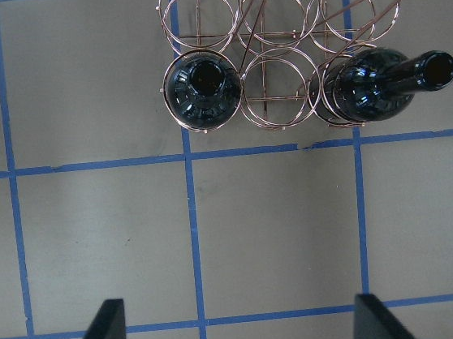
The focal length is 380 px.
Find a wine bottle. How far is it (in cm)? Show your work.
Location: (372, 87)
Edge pixels: (372, 48), (405, 106)
Size in the image = sqrt((405 - 372)^2 + (106 - 48)^2) = 67 px
Physical size: about 6.3 cm
Distance = focal length * physical size / size in the image = 380 * 6.3 / 67 = 35.7 cm
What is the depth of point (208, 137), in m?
0.52
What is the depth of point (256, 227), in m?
0.53
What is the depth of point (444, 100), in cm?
52.7
